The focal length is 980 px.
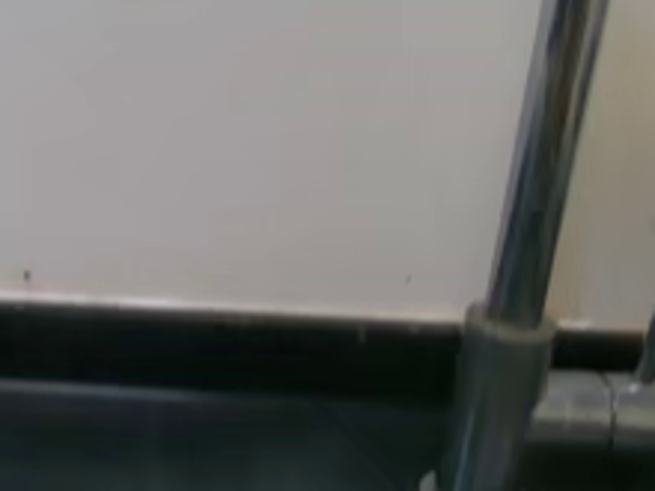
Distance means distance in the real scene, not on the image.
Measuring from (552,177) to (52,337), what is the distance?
26.0 centimetres

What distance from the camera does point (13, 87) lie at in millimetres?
466

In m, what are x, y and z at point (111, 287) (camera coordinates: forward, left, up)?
(0.510, 0.116, -0.022)

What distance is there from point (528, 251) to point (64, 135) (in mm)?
227

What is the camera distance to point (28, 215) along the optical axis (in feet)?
1.612

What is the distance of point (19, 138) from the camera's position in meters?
0.476

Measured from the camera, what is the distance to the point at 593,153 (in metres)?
0.515

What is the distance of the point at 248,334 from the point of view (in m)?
0.511

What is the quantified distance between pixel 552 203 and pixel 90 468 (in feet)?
0.761

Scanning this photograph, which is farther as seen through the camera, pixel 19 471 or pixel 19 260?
pixel 19 260

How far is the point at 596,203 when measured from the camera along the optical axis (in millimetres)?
524

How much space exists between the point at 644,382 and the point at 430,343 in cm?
11.3

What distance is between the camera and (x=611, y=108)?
507mm

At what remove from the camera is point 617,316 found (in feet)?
1.798

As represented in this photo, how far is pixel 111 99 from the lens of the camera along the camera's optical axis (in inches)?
18.69

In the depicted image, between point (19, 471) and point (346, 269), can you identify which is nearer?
point (19, 471)

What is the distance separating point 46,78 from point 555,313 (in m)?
0.289

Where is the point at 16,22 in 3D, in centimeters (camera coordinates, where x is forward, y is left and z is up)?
(45.5, 15.0, 10.9)

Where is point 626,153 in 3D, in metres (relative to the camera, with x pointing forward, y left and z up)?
(0.517, -0.140, 0.044)

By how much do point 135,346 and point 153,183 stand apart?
88 mm

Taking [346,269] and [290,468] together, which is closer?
[290,468]
